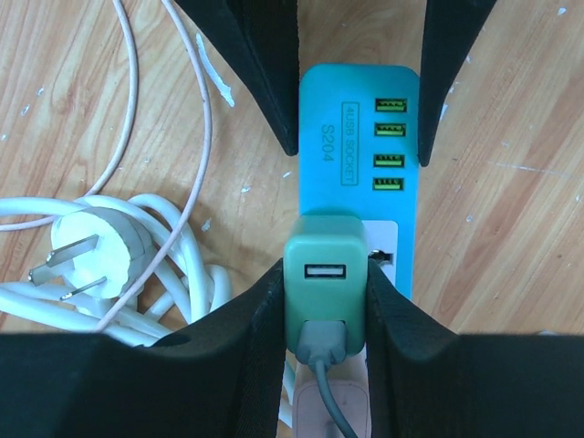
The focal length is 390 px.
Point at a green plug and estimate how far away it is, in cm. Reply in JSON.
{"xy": [325, 274], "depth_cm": 11.8}
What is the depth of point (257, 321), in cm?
8.8
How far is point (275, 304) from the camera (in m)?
0.106
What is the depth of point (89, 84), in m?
0.175
